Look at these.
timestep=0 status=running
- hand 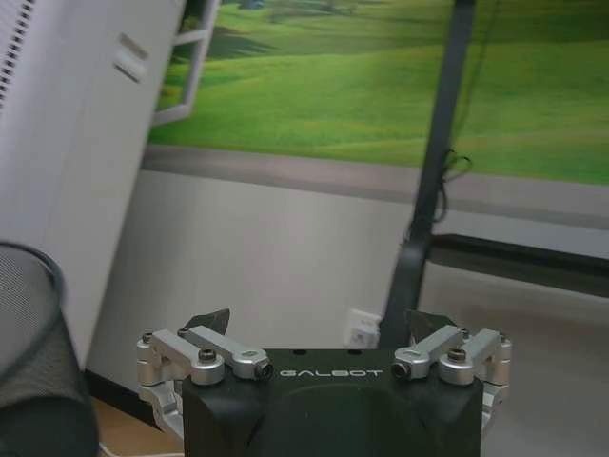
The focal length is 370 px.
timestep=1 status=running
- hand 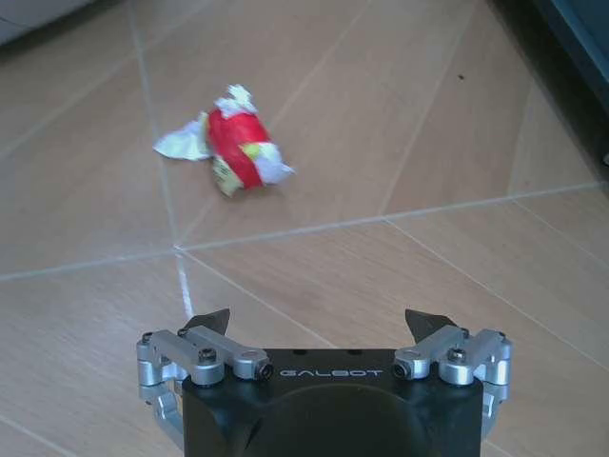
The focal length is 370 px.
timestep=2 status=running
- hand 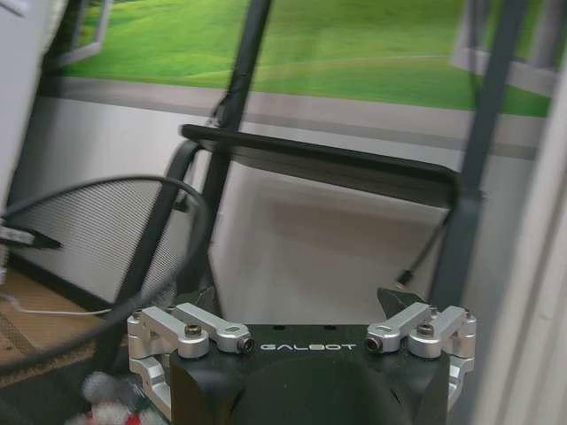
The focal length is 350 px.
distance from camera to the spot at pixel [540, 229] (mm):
523
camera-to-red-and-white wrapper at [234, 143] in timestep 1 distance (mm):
299
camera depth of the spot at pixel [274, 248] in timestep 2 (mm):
864
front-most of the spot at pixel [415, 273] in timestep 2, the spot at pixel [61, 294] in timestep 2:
spot at pixel [415, 273] in timestep 2
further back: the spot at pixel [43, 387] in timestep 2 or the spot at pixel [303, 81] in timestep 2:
spot at pixel [303, 81] in timestep 2
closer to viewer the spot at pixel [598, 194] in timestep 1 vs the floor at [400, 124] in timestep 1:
floor at [400, 124] in timestep 1
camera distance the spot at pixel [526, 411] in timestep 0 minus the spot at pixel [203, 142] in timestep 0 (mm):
-396
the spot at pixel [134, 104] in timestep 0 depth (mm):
784
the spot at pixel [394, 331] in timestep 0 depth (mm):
526
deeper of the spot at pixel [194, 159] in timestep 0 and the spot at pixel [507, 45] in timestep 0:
spot at pixel [194, 159] in timestep 0
